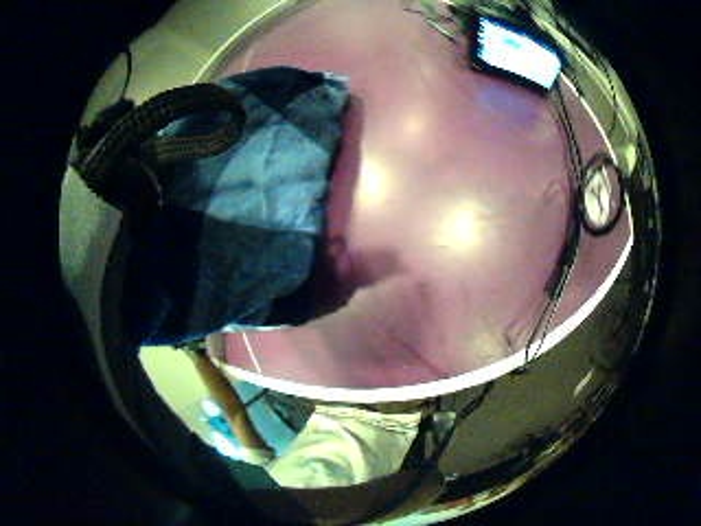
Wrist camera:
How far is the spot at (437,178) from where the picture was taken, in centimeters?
22.6 centimeters
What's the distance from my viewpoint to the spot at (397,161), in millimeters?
252 millimeters
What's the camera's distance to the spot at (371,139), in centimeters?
27.5 centimeters
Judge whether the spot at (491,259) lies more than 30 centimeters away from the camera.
no
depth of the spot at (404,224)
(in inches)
9.4 inches
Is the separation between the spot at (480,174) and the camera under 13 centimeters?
no
